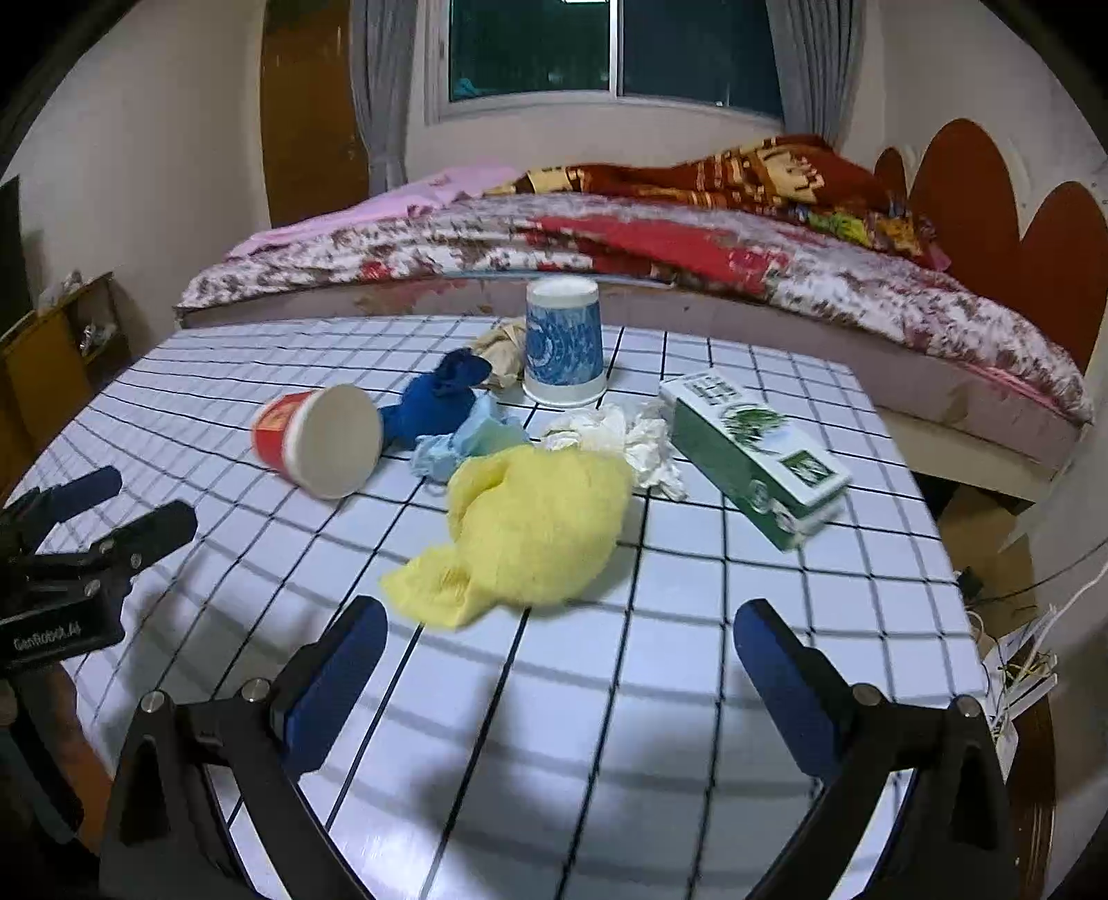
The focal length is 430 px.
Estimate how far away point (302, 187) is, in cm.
166.8
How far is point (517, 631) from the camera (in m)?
0.180
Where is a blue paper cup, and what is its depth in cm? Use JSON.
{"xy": [563, 342], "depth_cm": 28.7}
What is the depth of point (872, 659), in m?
0.149
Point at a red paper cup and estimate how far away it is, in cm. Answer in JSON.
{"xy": [316, 443], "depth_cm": 21.2}
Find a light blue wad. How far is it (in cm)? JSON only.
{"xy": [464, 443], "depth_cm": 23.6}
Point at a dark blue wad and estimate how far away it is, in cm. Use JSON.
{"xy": [435, 398], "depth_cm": 25.9}
